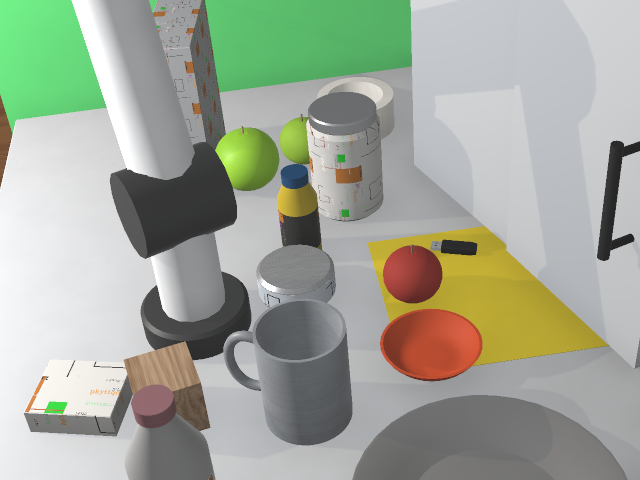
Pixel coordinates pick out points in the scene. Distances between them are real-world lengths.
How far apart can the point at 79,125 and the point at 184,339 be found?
1.809 feet

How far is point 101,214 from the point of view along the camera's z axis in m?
1.22

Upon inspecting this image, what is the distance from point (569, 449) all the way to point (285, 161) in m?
0.59

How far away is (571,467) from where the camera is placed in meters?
0.84

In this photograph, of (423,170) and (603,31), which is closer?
(603,31)

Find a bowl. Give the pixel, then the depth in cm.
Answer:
[431,344], 98.2 cm

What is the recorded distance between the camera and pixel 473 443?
34.38 inches

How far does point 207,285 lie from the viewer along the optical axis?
3.196 feet

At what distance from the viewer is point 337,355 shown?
2.783ft

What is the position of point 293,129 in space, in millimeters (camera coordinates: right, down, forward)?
(-34, -142, 1245)

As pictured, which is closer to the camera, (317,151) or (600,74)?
(600,74)

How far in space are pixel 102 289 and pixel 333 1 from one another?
0.56 metres

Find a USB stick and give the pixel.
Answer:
[455,247]

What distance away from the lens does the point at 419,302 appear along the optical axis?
3.365 feet

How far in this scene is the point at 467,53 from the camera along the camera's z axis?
1.05 meters

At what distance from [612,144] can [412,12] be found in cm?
40.0

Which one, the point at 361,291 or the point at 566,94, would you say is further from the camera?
the point at 361,291

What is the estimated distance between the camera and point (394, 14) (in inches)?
55.96

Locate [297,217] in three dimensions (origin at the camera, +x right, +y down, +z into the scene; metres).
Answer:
(-0.025, -0.025, 1.071)
